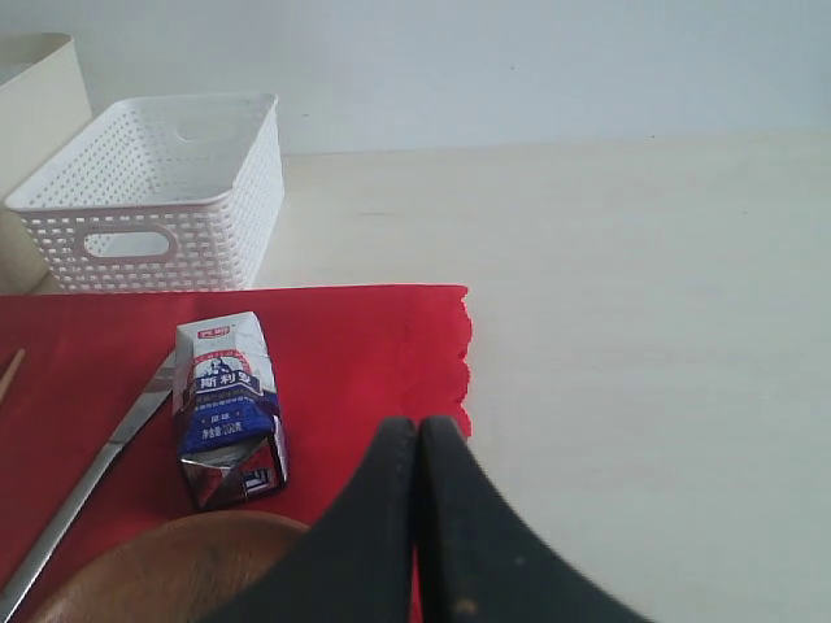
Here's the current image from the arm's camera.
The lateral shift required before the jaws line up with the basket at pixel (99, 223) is 7.8 inches to the left.
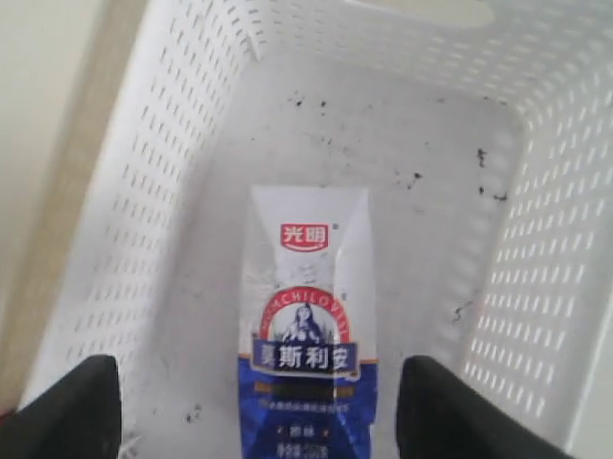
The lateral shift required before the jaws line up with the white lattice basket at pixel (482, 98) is 3.7 inches to the right.
